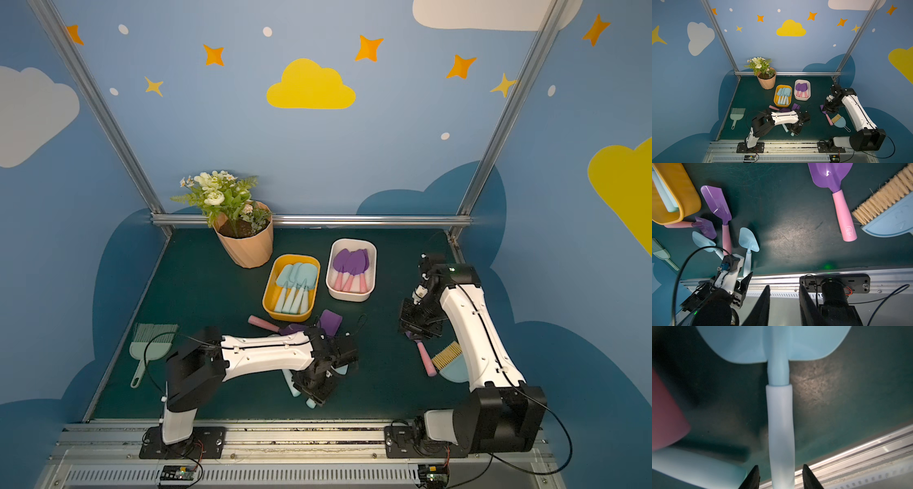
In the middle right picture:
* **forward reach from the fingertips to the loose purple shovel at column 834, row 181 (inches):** 6
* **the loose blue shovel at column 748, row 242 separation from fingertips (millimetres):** 234
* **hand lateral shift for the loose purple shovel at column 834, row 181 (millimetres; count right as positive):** 96
